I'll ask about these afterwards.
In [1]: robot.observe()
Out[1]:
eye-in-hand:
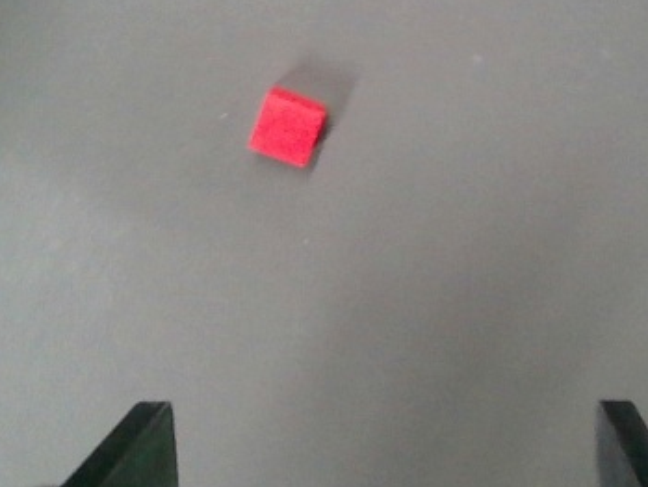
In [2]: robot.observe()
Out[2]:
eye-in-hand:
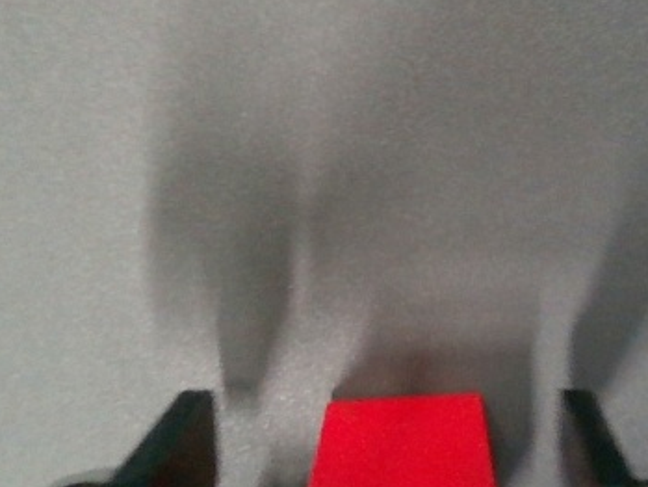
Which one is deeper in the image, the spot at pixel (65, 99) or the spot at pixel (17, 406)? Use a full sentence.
Of the spot at pixel (17, 406) and the spot at pixel (65, 99), the one sitting further away is the spot at pixel (17, 406).
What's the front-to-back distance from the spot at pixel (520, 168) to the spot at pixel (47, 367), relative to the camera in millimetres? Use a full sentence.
The difference in camera distance, the spot at pixel (47, 367) minus the spot at pixel (520, 168), is 30 millimetres.
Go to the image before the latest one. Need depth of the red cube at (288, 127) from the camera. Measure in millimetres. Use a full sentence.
Relative to the camera, the red cube at (288, 127) sits at a depth of 441 millimetres.
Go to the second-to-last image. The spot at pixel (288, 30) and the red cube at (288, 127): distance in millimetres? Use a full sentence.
A string stretched from the spot at pixel (288, 30) to the red cube at (288, 127) would measure 61 millimetres.
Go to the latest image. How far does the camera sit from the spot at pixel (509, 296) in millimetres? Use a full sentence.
The spot at pixel (509, 296) sits 150 millimetres from the camera.
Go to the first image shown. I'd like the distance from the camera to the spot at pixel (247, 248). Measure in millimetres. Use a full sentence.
The spot at pixel (247, 248) has a depth from the camera of 487 millimetres.
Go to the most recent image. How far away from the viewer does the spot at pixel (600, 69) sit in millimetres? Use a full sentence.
In camera coordinates, the spot at pixel (600, 69) has a depth of 133 millimetres.
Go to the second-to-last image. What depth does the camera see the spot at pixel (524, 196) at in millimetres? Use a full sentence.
Measured from the camera, the spot at pixel (524, 196) is 473 millimetres away.
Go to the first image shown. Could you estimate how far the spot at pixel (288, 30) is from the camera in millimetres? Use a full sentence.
Relative to the camera, the spot at pixel (288, 30) sits at a depth of 443 millimetres.
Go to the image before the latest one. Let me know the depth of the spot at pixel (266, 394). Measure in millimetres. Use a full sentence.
The spot at pixel (266, 394) lies at roughly 520 millimetres from the camera.
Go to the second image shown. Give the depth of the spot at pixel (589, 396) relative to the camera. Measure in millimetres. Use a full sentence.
The image puts the spot at pixel (589, 396) at a depth of 144 millimetres.
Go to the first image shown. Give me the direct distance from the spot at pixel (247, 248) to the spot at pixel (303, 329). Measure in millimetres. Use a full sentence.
The Euclidean distance from the spot at pixel (247, 248) to the spot at pixel (303, 329) measures 69 millimetres.
